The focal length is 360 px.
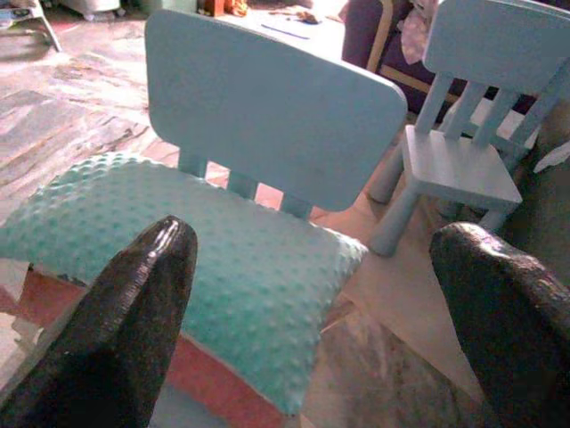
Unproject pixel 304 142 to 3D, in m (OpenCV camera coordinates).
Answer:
(0.024, -0.094, 0.489)

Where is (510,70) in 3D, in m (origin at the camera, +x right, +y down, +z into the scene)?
(0.616, -0.388, 0.987)

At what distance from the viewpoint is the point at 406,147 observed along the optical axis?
3.528 ft

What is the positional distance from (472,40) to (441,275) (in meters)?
1.070

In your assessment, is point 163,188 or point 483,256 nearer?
point 483,256

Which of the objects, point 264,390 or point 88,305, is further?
point 264,390

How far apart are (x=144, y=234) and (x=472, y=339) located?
80mm

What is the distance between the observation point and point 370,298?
3.337ft

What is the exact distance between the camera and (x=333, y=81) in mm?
442

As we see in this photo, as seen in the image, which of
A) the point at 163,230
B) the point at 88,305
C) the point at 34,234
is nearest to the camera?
the point at 88,305

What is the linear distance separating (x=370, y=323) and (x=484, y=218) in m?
0.447

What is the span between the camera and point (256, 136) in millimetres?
512

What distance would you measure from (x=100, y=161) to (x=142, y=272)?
0.536m

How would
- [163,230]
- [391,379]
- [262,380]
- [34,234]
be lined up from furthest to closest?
[391,379]
[34,234]
[262,380]
[163,230]

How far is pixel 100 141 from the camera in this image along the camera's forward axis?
4.310 feet

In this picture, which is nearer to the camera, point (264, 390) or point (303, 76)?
point (264, 390)

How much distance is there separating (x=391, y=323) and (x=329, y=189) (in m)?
0.614

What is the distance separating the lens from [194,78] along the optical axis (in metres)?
0.507

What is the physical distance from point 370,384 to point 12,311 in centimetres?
73.2

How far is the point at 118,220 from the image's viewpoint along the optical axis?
0.435 meters

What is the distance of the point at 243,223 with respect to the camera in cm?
46.3

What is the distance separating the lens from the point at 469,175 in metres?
1.004

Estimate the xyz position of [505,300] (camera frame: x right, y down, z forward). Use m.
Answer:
(0.043, 0.017, 0.071)
